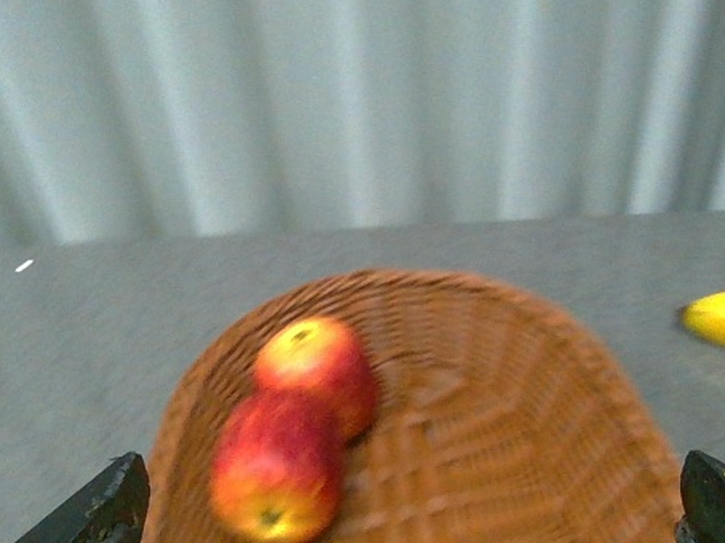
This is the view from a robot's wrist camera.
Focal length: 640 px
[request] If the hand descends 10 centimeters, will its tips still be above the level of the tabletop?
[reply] yes
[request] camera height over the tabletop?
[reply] The lens's height over the tabletop is 28.9 centimeters.
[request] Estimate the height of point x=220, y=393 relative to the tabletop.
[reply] Point x=220, y=393 is 5.1 centimeters above the tabletop.
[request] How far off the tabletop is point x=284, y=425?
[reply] Relative to the tabletop, the height of point x=284, y=425 is 7.8 centimeters.
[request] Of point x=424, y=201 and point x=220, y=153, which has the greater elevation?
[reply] Of point x=424, y=201 and point x=220, y=153, point x=220, y=153 is higher.
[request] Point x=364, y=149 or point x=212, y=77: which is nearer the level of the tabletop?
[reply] Of point x=364, y=149 and point x=212, y=77, point x=364, y=149 is lower.
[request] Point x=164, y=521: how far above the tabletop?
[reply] Relative to the tabletop, the height of point x=164, y=521 is 5.8 centimeters.
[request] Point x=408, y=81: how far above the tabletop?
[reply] Relative to the tabletop, the height of point x=408, y=81 is 11.6 centimeters.
